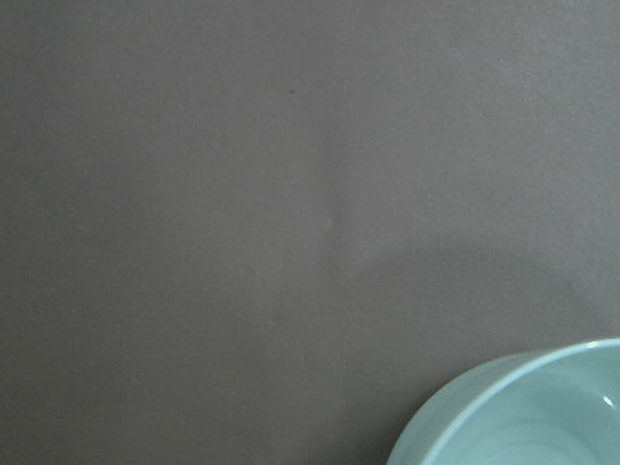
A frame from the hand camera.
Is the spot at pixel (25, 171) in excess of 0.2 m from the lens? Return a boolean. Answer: False
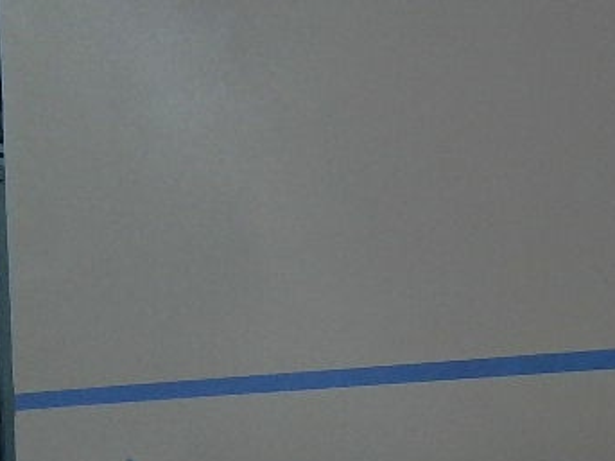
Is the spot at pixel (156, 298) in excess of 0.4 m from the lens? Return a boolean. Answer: True
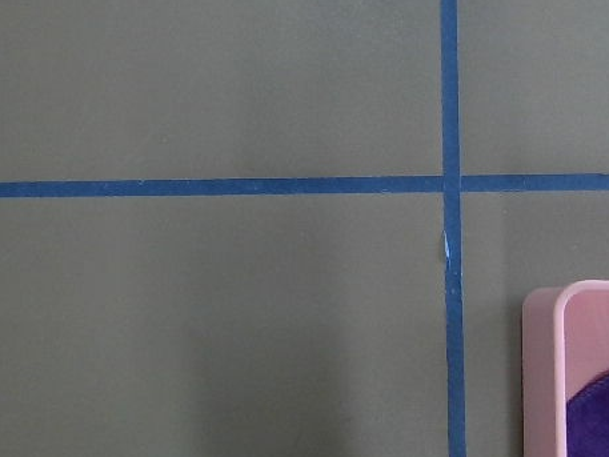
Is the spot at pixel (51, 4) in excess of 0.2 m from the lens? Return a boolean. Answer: True
